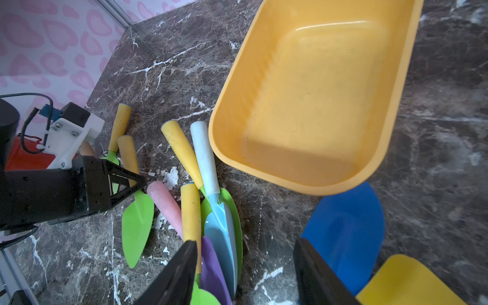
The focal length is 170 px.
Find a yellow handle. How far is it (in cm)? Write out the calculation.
Position in the image: (122, 116)
Edges: (112, 150), (126, 104)
Span in the image = √((126 − 112)² + (150 − 104)²) = 48 px
Real span ≈ 9.9 cm
Distance from the camera = focal length × real span ÷ span in the image = 170 × 9.9 ÷ 48 = 35.1 cm
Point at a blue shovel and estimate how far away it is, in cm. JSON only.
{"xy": [344, 229], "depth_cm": 16.6}
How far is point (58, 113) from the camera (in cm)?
22.8
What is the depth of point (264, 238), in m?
0.196
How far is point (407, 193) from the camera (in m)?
0.158
